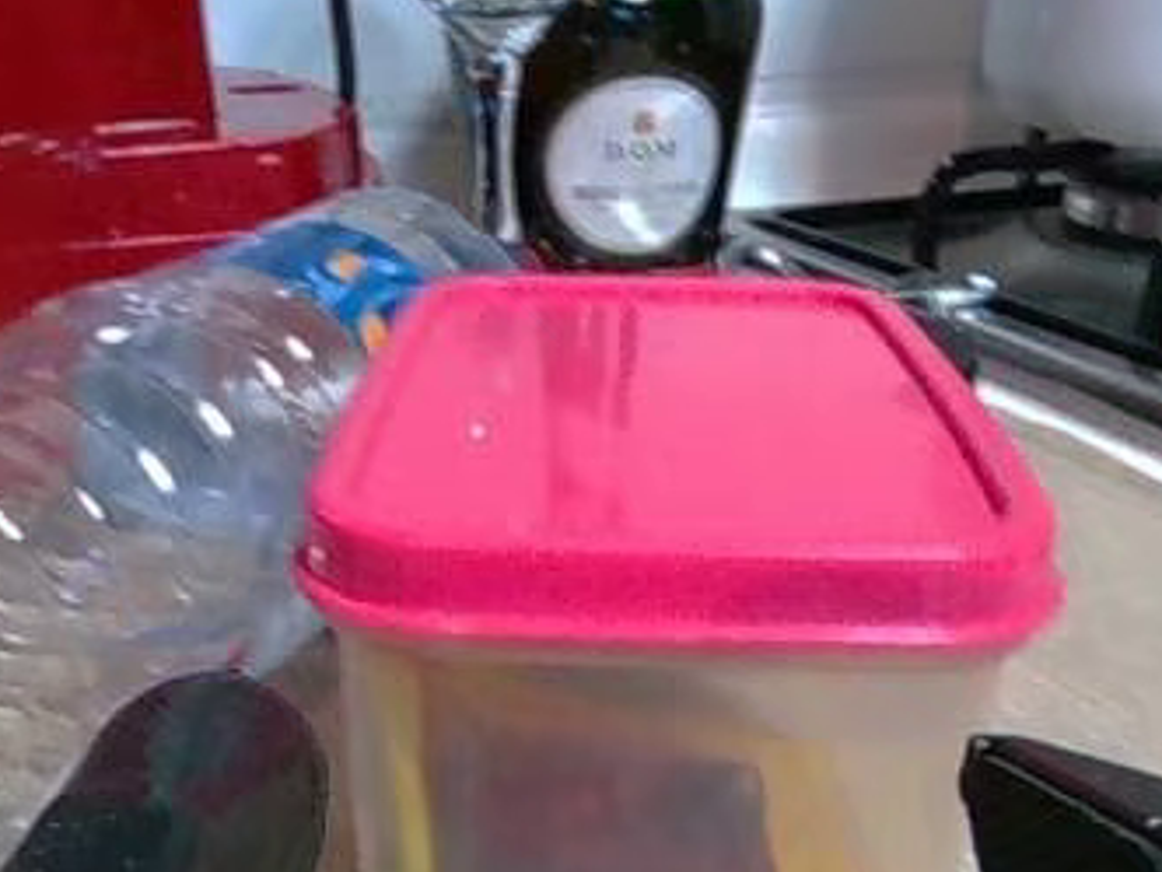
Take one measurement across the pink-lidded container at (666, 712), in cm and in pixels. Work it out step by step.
Real size ≈ 5.8 cm
Edge pixels: (344, 697), (977, 727)
Apparent size = sqrt((977 - 344)^2 + (727 - 697)^2) = 634 px
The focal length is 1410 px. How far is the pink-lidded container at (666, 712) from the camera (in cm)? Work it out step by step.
Distance from the camera = focal length * real size / apparent size = 1410 * 5.8 / 634 = 12.9 cm
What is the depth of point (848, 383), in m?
0.163
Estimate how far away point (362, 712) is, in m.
0.132
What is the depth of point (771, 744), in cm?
13.0
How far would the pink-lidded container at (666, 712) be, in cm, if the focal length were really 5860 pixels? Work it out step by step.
Distance from the camera = focal length * real size / apparent size = 5860 * 5.8 / 634 = 53.6 cm
